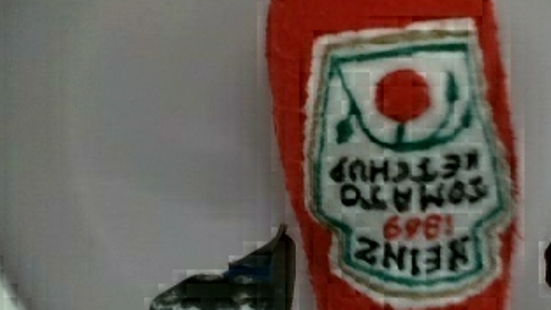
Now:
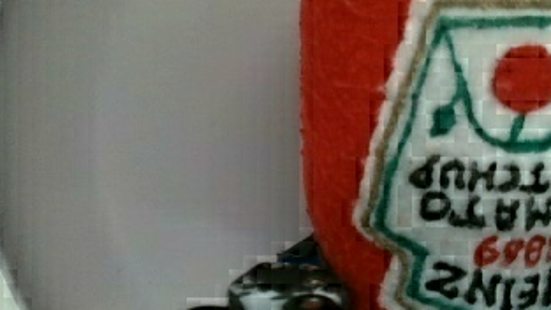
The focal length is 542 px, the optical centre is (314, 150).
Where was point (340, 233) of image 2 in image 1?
moved
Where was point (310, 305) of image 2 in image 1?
on the gripper
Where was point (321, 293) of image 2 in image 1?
on the gripper
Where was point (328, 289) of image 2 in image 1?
on the gripper
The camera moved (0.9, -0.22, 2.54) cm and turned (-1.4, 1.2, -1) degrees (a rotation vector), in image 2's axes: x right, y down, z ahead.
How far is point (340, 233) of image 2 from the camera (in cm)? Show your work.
Same point in image 1: it moved, so can't triangulate
Depth ≈ 15.2 cm
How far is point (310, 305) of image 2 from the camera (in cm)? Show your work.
Same point in image 1: it moves with the camera, so can't triangulate
Depth ≈ 10.8 cm
